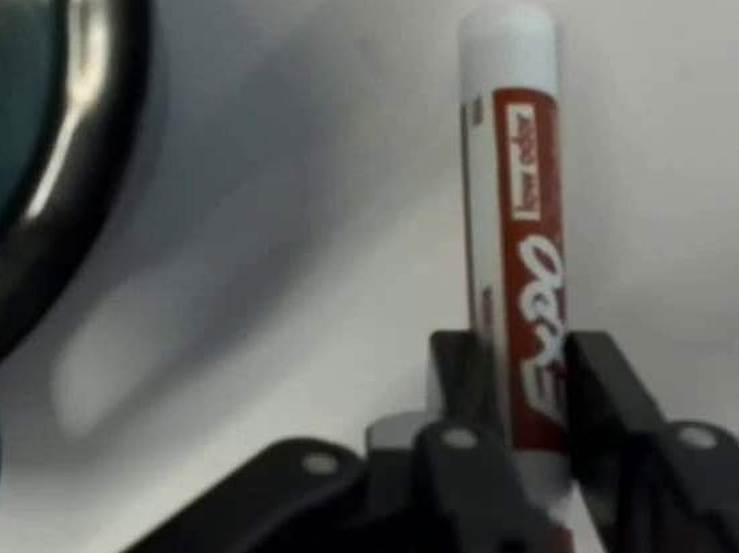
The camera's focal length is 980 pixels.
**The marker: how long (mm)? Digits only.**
82

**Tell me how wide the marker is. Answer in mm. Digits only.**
17

